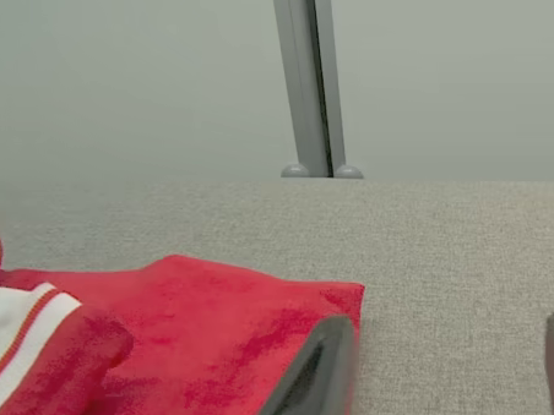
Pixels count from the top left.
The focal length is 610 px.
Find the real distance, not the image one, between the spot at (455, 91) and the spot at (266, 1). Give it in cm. 24.7 centimeters
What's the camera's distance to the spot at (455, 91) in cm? 75.2 centimeters
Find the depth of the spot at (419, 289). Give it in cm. 31.0 centimeters
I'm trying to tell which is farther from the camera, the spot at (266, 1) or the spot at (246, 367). The spot at (266, 1)
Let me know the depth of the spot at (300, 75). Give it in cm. 80.4 centimeters
